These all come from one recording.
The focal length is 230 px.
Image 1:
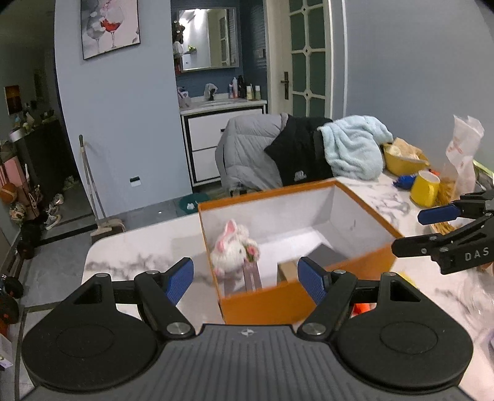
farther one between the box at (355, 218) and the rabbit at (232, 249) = box
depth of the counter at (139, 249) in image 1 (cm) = 48
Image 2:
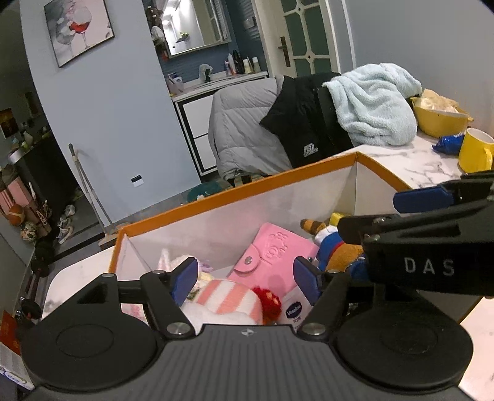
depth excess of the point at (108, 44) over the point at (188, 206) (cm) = 79
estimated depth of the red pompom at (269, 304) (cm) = 19
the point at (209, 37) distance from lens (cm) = 171
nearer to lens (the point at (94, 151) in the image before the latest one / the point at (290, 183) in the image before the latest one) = point at (290, 183) in the image before the latest one
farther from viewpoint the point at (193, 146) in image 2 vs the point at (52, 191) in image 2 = point at (52, 191) in image 2
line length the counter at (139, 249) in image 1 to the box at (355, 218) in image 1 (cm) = 47
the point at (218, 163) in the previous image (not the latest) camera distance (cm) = 109
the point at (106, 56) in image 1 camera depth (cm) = 114
